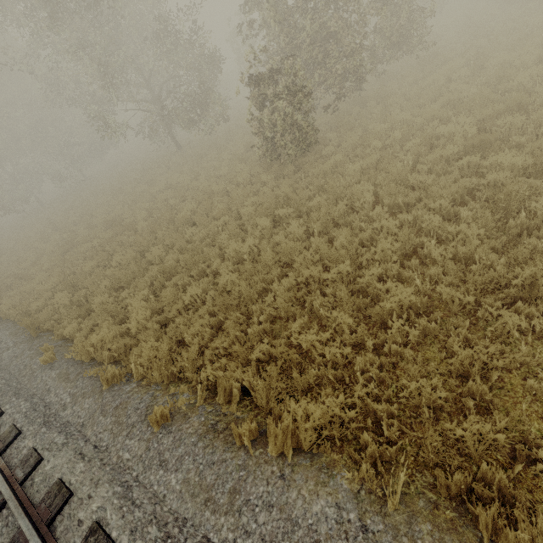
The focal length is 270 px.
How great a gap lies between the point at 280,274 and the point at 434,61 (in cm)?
1477

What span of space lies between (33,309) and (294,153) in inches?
462

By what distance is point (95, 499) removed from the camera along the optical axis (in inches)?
151

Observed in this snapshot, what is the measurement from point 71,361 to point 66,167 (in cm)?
3239

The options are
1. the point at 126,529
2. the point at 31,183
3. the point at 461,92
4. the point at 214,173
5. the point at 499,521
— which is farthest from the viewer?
the point at 31,183

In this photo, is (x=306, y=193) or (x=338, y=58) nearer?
(x=306, y=193)

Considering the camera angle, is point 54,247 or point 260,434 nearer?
point 260,434

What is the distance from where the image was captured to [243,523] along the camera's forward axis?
10.2 feet

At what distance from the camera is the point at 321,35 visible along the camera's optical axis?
38.5 feet

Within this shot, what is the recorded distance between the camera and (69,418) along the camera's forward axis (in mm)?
5379

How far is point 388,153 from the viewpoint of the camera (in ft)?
29.3

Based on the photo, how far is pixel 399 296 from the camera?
4.34m

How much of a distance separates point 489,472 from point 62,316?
1137 centimetres

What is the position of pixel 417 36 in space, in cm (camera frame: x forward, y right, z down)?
(1310, 706, -1132)

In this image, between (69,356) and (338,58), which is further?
(338,58)

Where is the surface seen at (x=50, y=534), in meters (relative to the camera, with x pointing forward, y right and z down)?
(3.64, -2.97, 3.54)

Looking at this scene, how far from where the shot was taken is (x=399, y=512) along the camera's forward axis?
2801mm

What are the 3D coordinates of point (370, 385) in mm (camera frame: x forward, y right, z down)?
(3779, 1376, 1588)

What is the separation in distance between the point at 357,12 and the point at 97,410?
14704 mm

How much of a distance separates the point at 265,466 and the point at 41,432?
15.5 feet

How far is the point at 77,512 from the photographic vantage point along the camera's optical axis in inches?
150

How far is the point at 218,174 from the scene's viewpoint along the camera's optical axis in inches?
579

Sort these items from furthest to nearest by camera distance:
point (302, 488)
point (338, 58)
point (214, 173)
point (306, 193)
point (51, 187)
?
1. point (51, 187)
2. point (214, 173)
3. point (338, 58)
4. point (306, 193)
5. point (302, 488)
